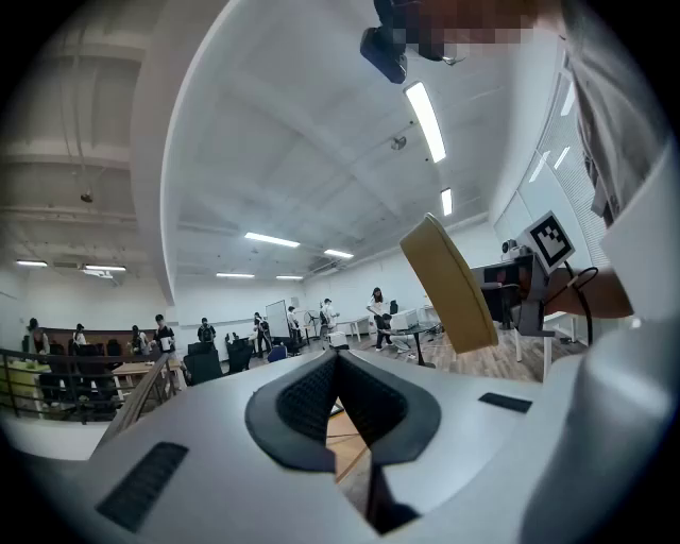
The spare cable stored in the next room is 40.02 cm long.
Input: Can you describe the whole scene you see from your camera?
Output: You are looking through a wide fisheye view into a large, bright room with white walls, long ceiling lights and a wood-look floor. Dark gripper fingers are at the bottom, with a yellowish object and a device bearing a black-and-white marker to the right. Several people are standing in the background around tables and chairs, and there is a railing on the left.
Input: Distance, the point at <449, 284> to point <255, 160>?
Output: Roughly 3.09 metres.
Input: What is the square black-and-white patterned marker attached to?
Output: The device on the right
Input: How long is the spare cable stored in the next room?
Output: 40.02 cm
